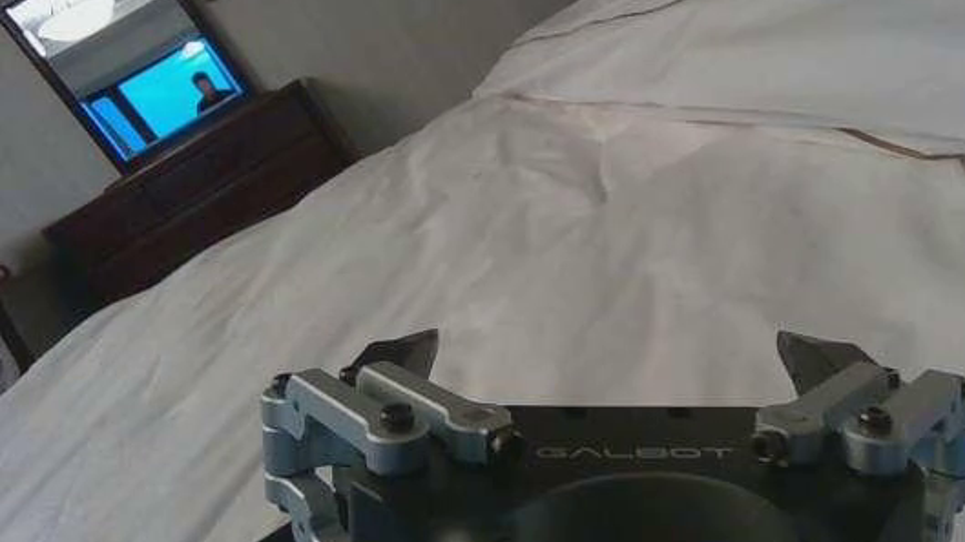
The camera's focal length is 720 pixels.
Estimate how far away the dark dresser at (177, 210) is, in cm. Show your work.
True size ≈ 115.6 cm
Edges: (77, 275), (323, 117)
Apparent size = √((323 − 77)² + (275 − 117)²) = 292 px
Depth = focal length × true size ÷ apparent size = 720 × 115.6 ÷ 292 = 285.0 cm
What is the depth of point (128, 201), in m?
2.863
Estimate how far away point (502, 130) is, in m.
1.031
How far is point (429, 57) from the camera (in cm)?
359.1
